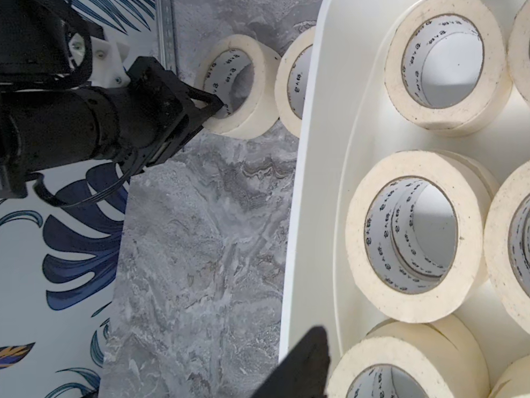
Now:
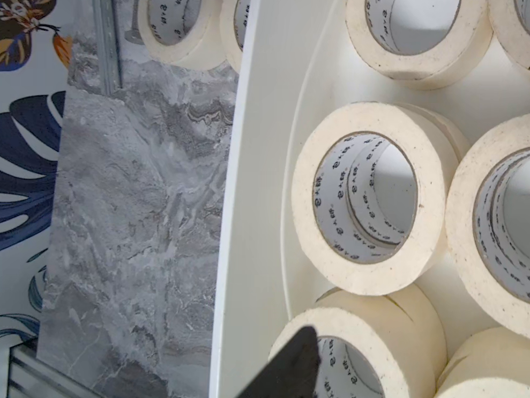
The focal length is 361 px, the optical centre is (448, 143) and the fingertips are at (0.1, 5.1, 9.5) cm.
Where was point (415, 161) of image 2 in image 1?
[454, 199]
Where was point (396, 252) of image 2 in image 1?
[441, 282]
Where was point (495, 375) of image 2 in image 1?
out of view
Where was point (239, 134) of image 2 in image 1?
[301, 184]
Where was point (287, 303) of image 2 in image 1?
[339, 339]
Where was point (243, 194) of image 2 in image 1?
[304, 236]
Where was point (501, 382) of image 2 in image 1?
out of view
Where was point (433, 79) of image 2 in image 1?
[464, 127]
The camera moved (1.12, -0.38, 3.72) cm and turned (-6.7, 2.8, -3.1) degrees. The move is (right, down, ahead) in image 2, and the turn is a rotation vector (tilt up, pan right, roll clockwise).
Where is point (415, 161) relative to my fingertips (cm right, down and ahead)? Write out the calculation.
In image 1: (454, 199)
Lens distortion: small
Corrected for the turn = (454, 199) rotated by (6.7, -2.8, 3.1) degrees = (435, 156)
Disparity in x = 435 - 415 = 20 px
Pixels from centre = 435 - 448 = -13 px
Depth = (focal length · move right - pixels from centre · move ahead) / disparity = (361 · 1.12 - (-13) · 3.72) / 20 = (404.32 - (-48.36)) / 20 = 452.68 / 20 = 22.6 cm
Right of the camera = (x - centre x) · depth / focal length = (415 - 448) · 22.6 / 361 = -2.1 cm
Down from the camera = (y - centre y) · depth / focal length = (161 - 143) · 22.6 / 361 = 1.1 cm
From the fingertips = (right, down, depth) - fingertips = (-2.1, 1.1, 22.6) - (0.1, 5.1, 9.5) = (-2.2, -4.0, 13.1) cm
Is that point where the fingertips would close? no
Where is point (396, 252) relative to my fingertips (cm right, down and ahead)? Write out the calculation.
In image 1: (441, 282)
Lens distortion: small
Corrected for the turn = (441, 282) rotated by (6.7, -2.8, 3.1) degrees = (418, 235)
Disparity in x = 418 - 396 = 22 px
Pixels from centre = 418 - 448 = -30 px
Depth = (focal length · move right - pixels from centre · move ahead) / disparity = (361 · 1.12 - (-30) · 3.72) / 22 = (404.32 - (-111.6)) / 22 = 515.92 / 22 = 23.5 cm
Right of the camera ≈ -3.4 cm
Down from the camera ≈ 6.6 cm
From the fingertips = (right, down, depth) - fingertips = (-3.4, 6.6, 23.5) - (0.1, 5.1, 9.5) = (-3.5, 1.5, 14.0) cm
Is that point where the fingertips would close? no
